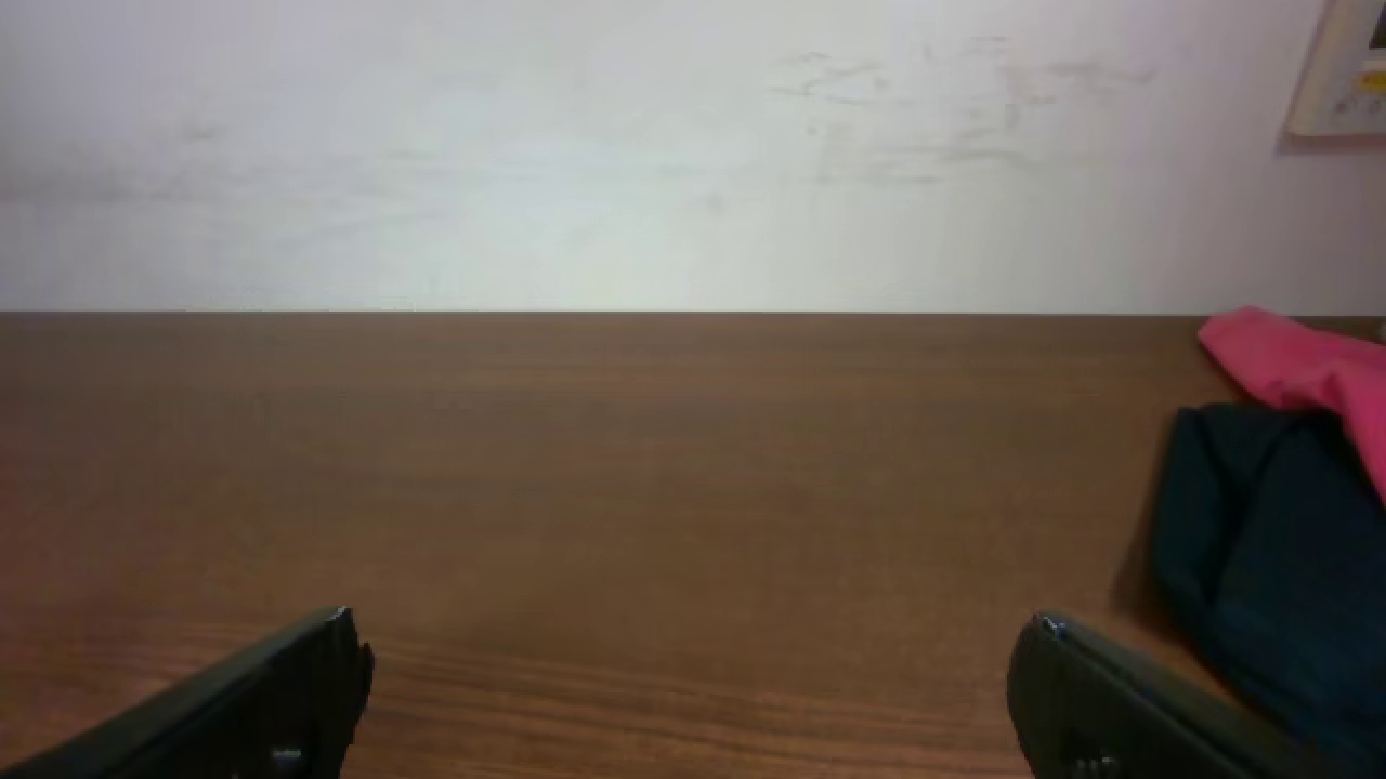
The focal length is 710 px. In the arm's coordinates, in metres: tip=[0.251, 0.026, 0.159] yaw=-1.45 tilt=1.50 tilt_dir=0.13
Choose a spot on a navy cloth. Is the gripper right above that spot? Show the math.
Navy cloth: at (1267, 537)
Where the gripper would land: below the image
Error right in the image ≈ 0.246 m
Error up in the image ≈ 0.173 m
Image right, in the arm's axes = (cos(yaw), sin(yaw)) = (cos(-1.45), sin(-1.45)) = (0.121, -0.993)
Image up, in the arm's axes = (-sin(yaw), cos(yaw)) = (0.993, 0.121)
Move = error right · image right + error up · image up = 0.246 · (0.121, -0.993) + 0.173 · (0.993, 0.121) = (0.202, -0.223) m
Goal = tip + move = (0.251, 0.026) + (0.202, -0.223) = (0.453, -0.197) m
Length of the move = √(0.202² + (-0.223)²) = 0.301 m
Lined up (within 0.02 m)? 0.301 ≥ 0.02, so no
